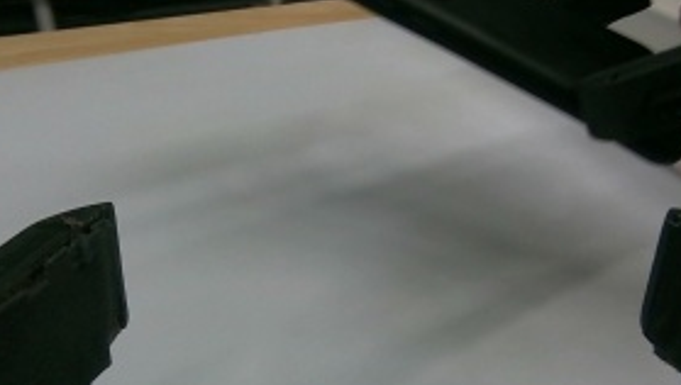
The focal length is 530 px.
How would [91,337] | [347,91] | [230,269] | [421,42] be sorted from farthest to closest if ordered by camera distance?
[421,42] → [347,91] → [230,269] → [91,337]

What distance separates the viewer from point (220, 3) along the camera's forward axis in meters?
2.078

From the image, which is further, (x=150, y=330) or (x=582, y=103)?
(x=150, y=330)

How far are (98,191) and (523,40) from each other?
0.225 m

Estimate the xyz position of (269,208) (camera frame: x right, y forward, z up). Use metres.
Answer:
(-0.039, 0.294, -0.009)

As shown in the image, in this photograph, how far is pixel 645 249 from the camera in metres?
0.312

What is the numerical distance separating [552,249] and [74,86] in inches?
12.83

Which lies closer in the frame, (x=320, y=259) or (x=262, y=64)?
(x=320, y=259)

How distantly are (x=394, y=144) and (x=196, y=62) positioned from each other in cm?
17.0

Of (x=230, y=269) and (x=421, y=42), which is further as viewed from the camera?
(x=421, y=42)

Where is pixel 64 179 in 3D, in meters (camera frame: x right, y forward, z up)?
(-0.152, 0.288, 0.007)

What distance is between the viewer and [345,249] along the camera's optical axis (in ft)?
0.908

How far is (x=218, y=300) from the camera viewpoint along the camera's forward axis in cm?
24.1

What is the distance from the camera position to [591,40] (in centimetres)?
20.1

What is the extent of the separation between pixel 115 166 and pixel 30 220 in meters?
0.057

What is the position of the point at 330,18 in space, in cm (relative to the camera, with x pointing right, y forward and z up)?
(-1.0, 55.4, 18.1)

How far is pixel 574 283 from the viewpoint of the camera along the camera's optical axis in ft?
0.925

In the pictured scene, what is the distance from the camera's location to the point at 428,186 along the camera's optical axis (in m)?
0.329

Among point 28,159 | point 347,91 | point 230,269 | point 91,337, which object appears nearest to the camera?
point 91,337

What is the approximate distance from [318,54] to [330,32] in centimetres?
5.0

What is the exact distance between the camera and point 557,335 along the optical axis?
25.3cm

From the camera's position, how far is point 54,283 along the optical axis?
0.228 feet

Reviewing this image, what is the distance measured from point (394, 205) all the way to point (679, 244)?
230mm
